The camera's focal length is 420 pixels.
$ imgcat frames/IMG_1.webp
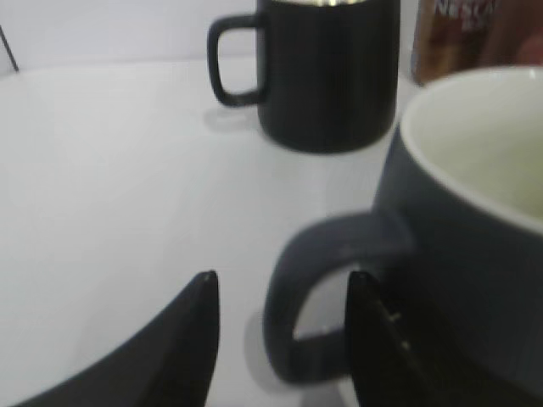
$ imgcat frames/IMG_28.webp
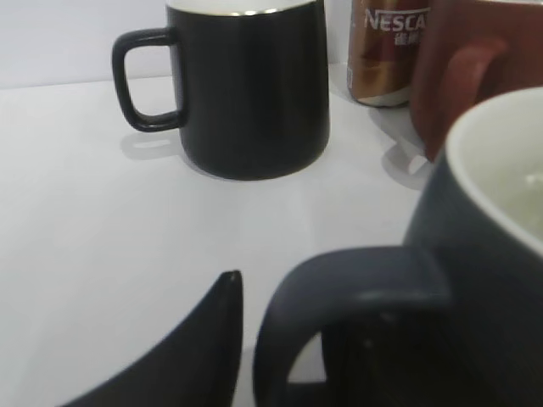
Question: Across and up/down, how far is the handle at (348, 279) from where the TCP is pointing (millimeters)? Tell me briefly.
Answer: I'd say 13mm right and 30mm up.

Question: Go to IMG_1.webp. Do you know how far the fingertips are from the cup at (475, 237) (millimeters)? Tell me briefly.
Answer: Estimated at 58mm.

